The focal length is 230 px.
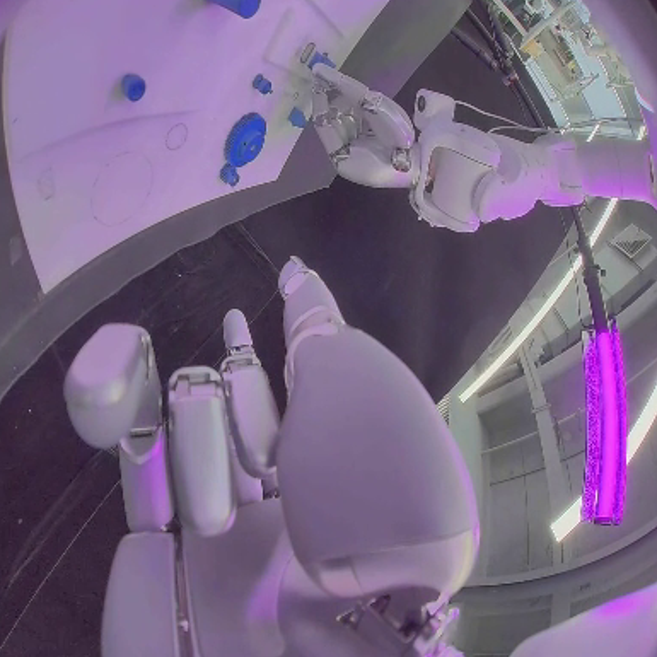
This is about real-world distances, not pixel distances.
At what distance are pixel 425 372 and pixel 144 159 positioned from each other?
126.5 cm

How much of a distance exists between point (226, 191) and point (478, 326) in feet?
4.033

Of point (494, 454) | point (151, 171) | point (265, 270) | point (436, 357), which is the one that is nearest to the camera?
point (151, 171)

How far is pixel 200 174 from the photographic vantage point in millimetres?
228

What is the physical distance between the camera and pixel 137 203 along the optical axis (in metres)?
0.166

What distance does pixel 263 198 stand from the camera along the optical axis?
1.428 ft

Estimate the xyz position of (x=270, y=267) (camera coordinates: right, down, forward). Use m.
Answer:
(-0.237, -0.209, 0.929)

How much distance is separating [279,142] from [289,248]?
0.677 metres

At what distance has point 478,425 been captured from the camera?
2.428 metres

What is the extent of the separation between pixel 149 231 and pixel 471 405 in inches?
120.95

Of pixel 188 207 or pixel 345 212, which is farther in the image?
pixel 345 212

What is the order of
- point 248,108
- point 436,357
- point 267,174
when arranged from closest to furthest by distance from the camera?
point 248,108
point 267,174
point 436,357

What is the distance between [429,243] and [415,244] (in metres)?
0.065

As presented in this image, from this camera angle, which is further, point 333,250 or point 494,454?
point 494,454

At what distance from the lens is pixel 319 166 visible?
22.22 inches

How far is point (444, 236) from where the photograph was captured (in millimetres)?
957

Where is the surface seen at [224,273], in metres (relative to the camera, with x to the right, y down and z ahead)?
(-0.373, -0.167, 0.775)

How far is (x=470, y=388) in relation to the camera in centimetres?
208.6

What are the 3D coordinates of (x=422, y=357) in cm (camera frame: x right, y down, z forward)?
(48.6, 11.1, 113.7)

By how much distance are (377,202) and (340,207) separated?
160mm

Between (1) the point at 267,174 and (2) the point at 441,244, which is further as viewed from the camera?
(2) the point at 441,244

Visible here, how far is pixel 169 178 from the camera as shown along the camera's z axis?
0.611 feet

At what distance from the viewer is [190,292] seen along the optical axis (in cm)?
67.3
